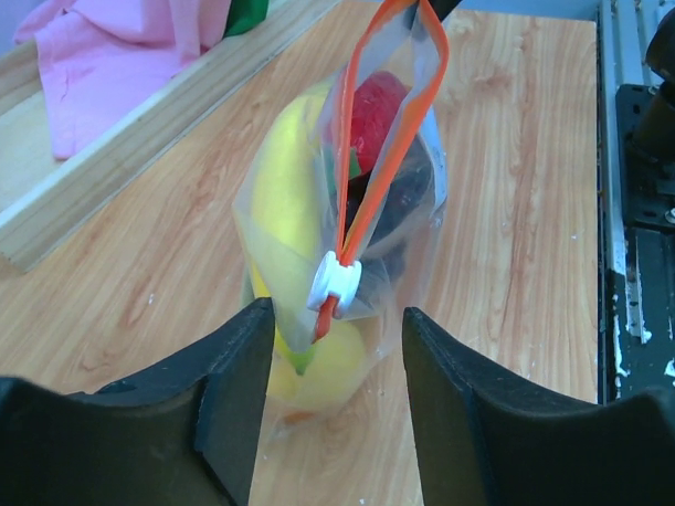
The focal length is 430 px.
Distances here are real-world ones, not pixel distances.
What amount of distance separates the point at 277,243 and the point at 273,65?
0.444 m

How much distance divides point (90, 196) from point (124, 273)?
9.1cm

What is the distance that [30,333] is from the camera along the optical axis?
1.157ft

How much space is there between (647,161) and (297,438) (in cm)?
39.9

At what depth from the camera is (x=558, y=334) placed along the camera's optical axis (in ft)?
1.063

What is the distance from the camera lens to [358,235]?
13.9 centimetres

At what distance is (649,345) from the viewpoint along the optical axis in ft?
1.032

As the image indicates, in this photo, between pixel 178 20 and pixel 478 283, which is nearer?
pixel 478 283

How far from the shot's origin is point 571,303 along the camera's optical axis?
33.7cm

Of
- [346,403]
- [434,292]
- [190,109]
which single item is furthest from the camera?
[190,109]

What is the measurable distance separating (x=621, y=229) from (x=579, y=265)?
60 millimetres

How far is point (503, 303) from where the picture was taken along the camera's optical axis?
34.1cm

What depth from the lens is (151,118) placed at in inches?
17.09

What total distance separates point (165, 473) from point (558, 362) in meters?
0.315

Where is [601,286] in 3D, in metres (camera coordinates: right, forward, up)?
(0.215, 0.347, -0.027)

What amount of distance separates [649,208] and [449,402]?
1.293 ft

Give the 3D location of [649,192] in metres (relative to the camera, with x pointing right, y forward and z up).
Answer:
(0.281, 0.384, 0.054)

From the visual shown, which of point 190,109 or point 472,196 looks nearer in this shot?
point 472,196

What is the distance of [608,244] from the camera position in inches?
14.49

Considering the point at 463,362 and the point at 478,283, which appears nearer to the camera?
the point at 463,362

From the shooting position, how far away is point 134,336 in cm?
34.5

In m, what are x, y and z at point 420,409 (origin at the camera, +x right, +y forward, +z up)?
(0.021, 0.109, -0.040)

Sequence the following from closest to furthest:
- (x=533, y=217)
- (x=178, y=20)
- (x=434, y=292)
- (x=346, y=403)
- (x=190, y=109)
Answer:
(x=346, y=403) → (x=434, y=292) → (x=533, y=217) → (x=178, y=20) → (x=190, y=109)
